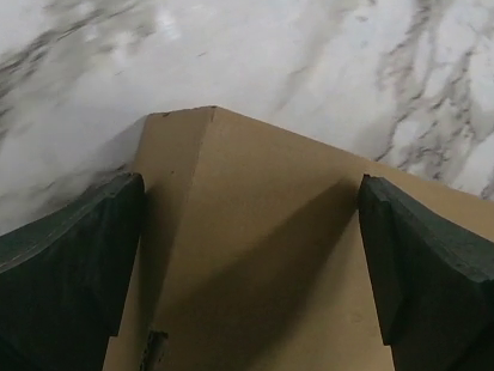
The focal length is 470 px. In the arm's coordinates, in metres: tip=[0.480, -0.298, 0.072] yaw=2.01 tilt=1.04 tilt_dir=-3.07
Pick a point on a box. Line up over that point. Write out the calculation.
Box: pixel (250, 275)
Going straight down, the gripper lands at: (250, 188)
Gap right in the picture ~ -0.008 m
Gap up in the picture ~ -0.024 m
Picture right, in the arm's axes = (cos(yaw), sin(yaw)) = (cos(2.01), sin(2.01)) = (-0.425, 0.905)
Picture up, in the arm's axes = (-sin(yaw), cos(yaw)) = (-0.905, -0.425)
Move = gap right * picture right + gap up * picture up = -0.008 * (-0.425, 0.905) + (-0.024) * (-0.905, -0.425) = (0.025, 0.003) m
Goal = tip + move = (0.480, -0.298) + (0.025, 0.003) = (0.505, -0.295) m
Distance to move = sqrt(0.025**2 + 0.003**2) = 0.025 m
Lined up already (within 0.02 m)? 0.025 >= 0.02, so no
